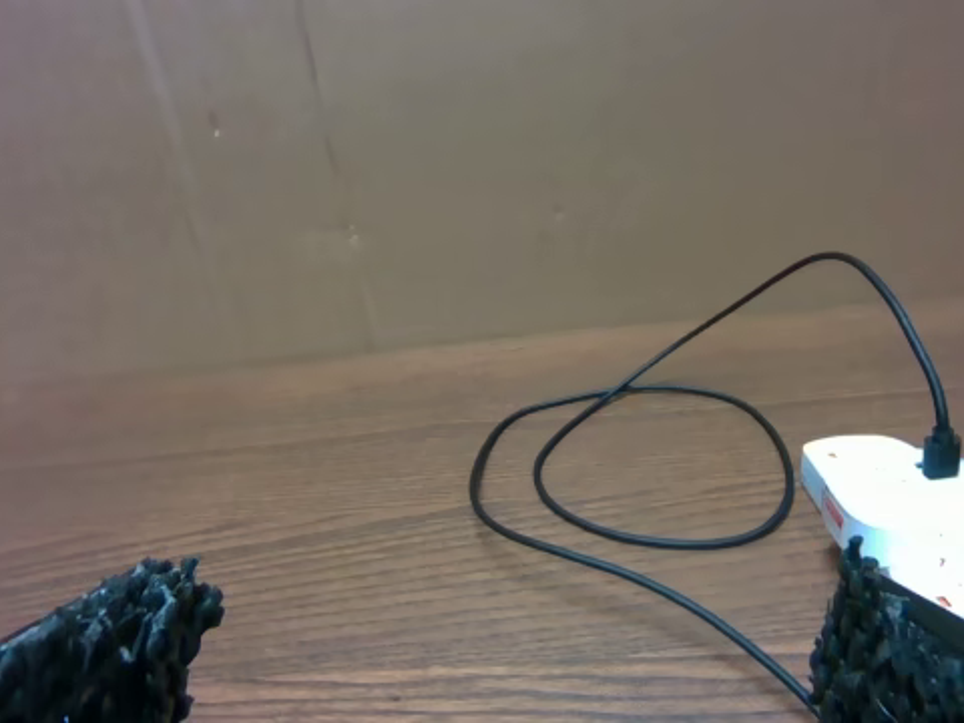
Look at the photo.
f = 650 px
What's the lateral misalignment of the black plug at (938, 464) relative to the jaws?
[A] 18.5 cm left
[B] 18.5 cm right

[B] 18.5 cm right

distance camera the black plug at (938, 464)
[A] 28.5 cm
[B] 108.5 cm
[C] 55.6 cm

[A] 28.5 cm

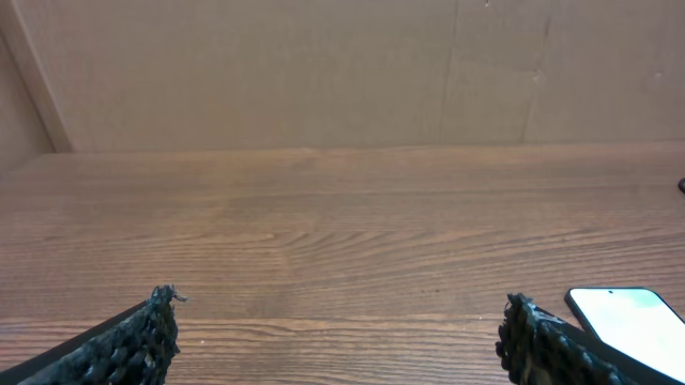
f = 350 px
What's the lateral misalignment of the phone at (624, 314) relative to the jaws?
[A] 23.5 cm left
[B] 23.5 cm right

[B] 23.5 cm right

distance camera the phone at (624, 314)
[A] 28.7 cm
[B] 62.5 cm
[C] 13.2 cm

[A] 28.7 cm

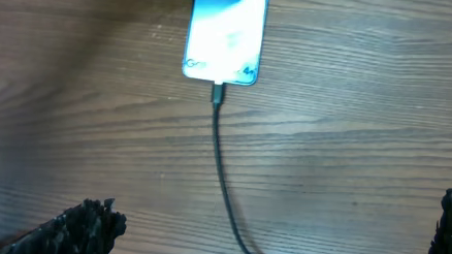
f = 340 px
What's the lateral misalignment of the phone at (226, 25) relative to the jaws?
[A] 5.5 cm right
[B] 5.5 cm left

[B] 5.5 cm left

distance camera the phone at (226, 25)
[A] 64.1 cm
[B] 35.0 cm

[B] 35.0 cm

